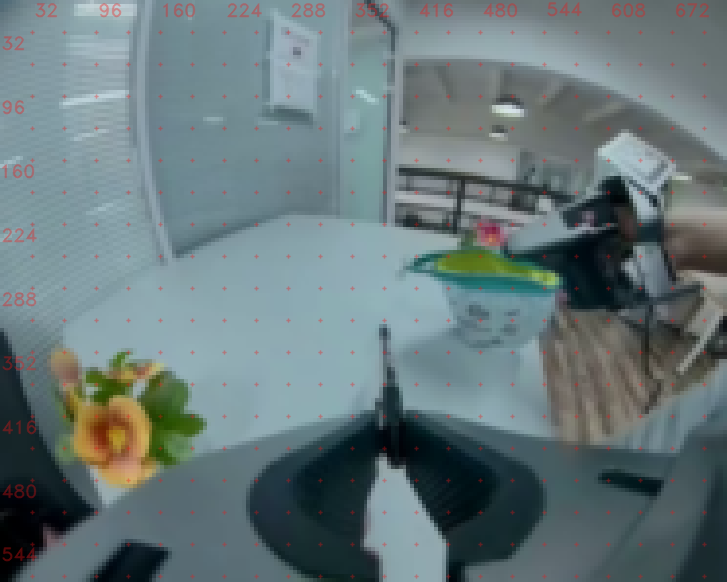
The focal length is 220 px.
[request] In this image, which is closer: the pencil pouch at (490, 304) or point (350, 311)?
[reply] pencil pouch at (490, 304)
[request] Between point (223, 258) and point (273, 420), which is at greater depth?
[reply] point (223, 258)
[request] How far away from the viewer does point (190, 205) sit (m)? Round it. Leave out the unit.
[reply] 0.65
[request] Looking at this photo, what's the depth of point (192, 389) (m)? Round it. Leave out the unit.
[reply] 0.24
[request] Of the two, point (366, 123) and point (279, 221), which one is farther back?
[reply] point (366, 123)
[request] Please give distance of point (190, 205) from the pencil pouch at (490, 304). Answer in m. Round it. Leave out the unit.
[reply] 0.90
